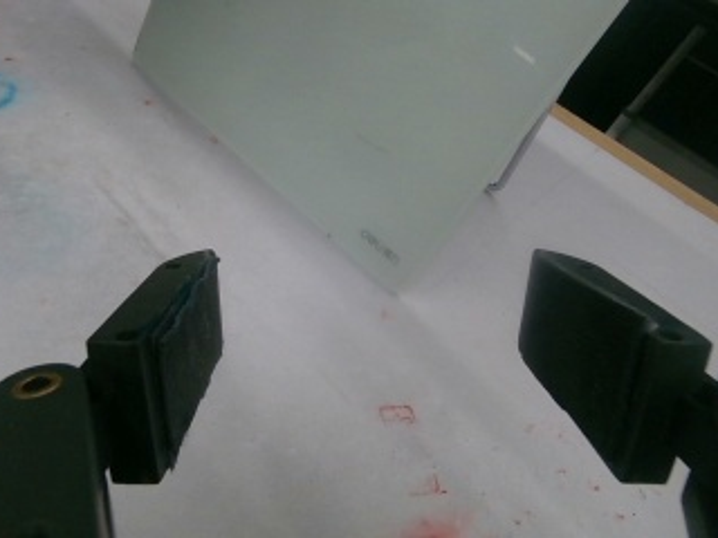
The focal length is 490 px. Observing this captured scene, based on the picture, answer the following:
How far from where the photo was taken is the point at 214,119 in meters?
0.253

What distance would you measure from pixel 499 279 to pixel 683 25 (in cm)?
150.2

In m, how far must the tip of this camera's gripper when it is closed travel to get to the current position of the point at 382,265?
0.108

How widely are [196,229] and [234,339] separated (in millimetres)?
57

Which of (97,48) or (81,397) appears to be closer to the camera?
(81,397)

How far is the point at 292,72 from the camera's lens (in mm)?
228

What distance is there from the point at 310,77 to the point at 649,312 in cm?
18.7

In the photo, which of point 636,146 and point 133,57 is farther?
point 636,146

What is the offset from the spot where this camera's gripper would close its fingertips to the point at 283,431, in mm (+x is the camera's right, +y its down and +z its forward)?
(-28, 45, 47)

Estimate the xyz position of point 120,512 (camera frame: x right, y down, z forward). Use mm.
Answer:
(-65, 66, 128)

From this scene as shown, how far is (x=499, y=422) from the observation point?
0.193 meters

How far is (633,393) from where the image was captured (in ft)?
0.255

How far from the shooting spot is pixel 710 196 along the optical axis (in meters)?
1.530

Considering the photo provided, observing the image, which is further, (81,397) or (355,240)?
(355,240)

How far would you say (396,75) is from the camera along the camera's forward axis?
0.205m

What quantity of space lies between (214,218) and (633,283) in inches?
9.70

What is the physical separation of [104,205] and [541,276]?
17.6 cm

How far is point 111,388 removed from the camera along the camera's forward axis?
0.218ft

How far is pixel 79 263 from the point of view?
0.175m

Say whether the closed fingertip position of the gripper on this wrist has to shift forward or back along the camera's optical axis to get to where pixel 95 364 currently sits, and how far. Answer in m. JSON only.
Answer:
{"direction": "back", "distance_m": 0.047}

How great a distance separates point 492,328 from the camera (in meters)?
0.229

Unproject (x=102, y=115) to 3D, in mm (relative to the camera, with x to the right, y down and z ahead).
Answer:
(-129, -77, 236)

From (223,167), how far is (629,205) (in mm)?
295

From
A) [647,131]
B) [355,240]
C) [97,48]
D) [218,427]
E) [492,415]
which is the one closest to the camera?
[218,427]

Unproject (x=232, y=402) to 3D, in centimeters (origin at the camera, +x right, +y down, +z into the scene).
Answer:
(-4.2, 4.5, 16.0)

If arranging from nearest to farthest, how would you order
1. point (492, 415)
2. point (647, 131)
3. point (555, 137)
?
point (492, 415) < point (555, 137) < point (647, 131)

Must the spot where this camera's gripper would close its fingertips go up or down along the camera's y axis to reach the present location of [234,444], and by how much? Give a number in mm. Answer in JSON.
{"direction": "down", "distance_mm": 47}
